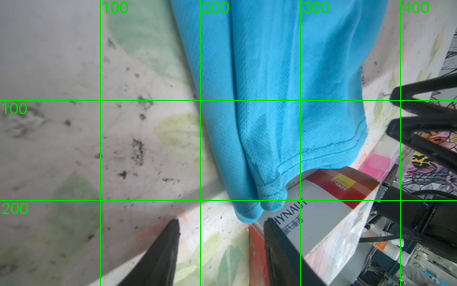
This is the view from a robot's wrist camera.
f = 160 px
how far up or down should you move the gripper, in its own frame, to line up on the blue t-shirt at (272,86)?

up by 2.8 inches

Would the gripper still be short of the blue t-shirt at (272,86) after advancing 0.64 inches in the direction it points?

yes

